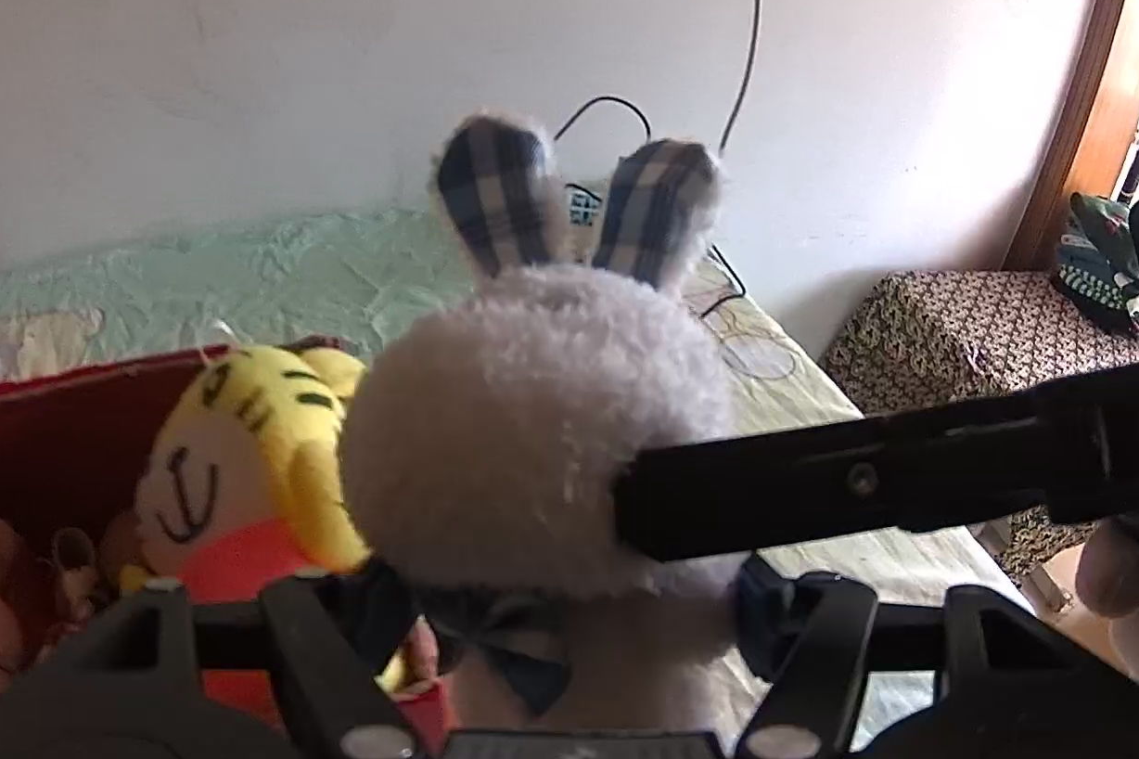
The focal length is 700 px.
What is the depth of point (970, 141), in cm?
101.2
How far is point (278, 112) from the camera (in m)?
0.611
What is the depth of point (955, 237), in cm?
114.9
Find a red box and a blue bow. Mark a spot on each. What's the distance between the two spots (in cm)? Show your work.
Red box: pixel (44, 455), depth ~ 28.2 cm
Blue bow: pixel (513, 626), depth ~ 11.0 cm
Gap in the image plane ~ 27.5 cm
Depth gap = 28.2 - 11.0 = 17.2 cm
Distance = sqrt(gap in the image plane**2 + depth gap**2) = sqrt(27.5**2 + 17.2**2) = 32.4 cm
